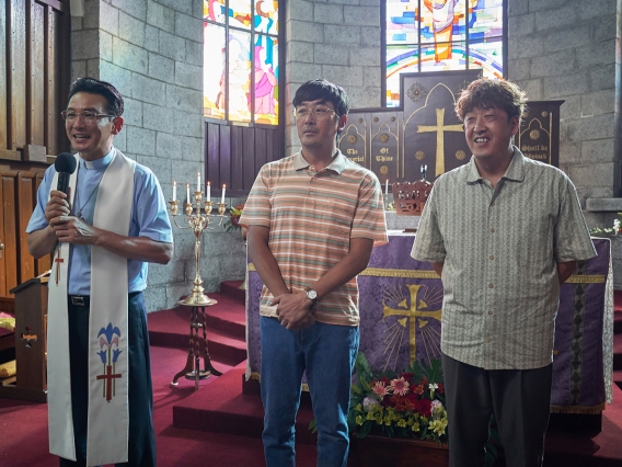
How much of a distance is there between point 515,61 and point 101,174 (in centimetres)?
614

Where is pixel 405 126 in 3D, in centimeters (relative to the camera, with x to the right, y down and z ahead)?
(99, -111, 578)

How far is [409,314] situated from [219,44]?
193 inches

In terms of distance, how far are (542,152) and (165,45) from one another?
4035mm

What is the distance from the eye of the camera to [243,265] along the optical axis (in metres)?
6.83

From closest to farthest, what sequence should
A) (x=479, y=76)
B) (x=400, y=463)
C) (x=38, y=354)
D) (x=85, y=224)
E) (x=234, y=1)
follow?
(x=85, y=224), (x=400, y=463), (x=38, y=354), (x=479, y=76), (x=234, y=1)

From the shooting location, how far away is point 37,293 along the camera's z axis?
136 inches

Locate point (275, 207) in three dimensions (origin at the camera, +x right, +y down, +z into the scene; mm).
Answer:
(-119, -86, 1852)

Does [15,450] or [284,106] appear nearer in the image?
[15,450]

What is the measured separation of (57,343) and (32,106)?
3517mm

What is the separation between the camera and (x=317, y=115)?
1785 millimetres

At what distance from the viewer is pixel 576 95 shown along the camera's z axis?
6.36 meters

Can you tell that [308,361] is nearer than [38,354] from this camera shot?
Yes

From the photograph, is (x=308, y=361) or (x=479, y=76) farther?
(x=479, y=76)

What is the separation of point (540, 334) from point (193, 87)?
5297mm

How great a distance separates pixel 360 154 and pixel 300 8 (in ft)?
7.41

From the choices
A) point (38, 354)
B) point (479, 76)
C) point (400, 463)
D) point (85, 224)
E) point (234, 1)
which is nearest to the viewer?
point (85, 224)

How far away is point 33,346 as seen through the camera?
3.44 metres

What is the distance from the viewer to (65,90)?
5.02m

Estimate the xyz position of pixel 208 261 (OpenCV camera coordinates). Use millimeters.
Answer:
(-1175, 320, 6349)

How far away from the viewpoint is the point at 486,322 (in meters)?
1.67

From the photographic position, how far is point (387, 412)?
2479mm

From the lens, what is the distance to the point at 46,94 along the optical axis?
4831 mm
